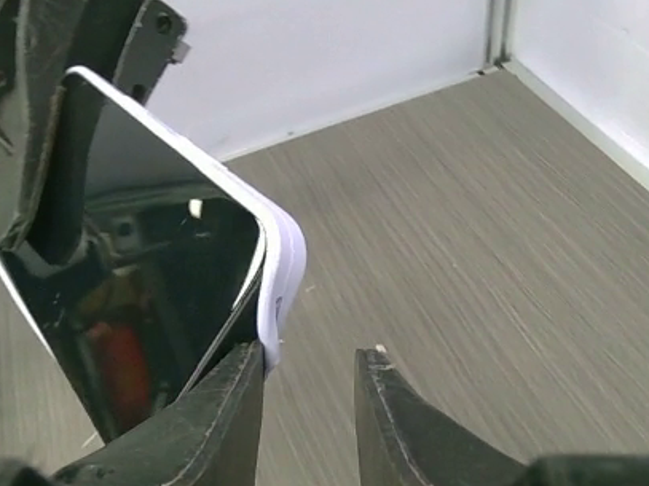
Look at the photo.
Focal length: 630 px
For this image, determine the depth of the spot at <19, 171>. 20.5 centimetres
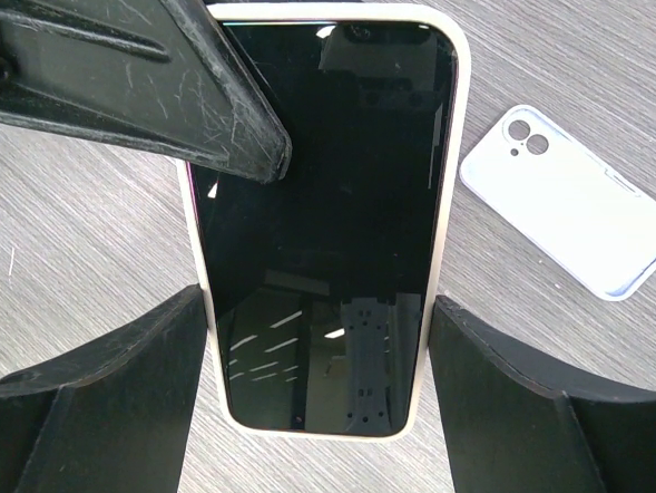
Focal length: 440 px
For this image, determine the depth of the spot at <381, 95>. 11.3 centimetres
